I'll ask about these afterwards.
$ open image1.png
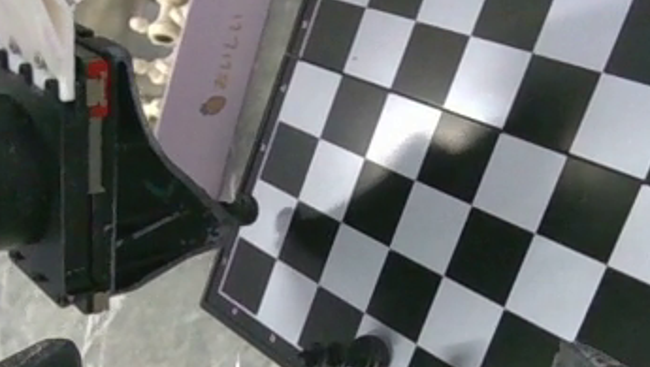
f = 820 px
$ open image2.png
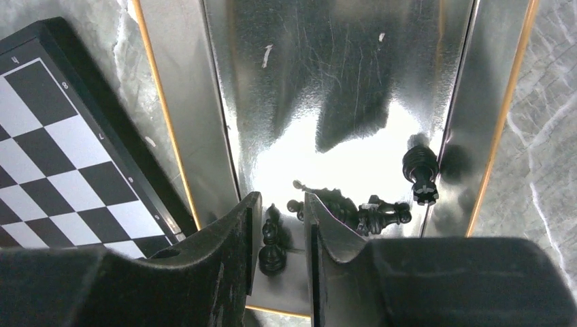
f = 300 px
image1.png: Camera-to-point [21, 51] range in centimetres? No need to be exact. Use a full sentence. The distance between the lens and point [21, 51] is 29 cm.
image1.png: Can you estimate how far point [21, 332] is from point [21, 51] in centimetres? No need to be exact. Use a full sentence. distance from point [21, 51] to point [21, 332] is roughly 36 cm
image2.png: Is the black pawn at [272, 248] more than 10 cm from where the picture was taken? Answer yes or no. yes
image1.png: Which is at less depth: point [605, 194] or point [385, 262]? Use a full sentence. Depth-wise, of point [605, 194] and point [385, 262], the nearer is point [605, 194].
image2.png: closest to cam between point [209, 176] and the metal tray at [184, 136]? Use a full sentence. Measured from the camera, the closer of point [209, 176] and the metal tray at [184, 136] is the metal tray at [184, 136].
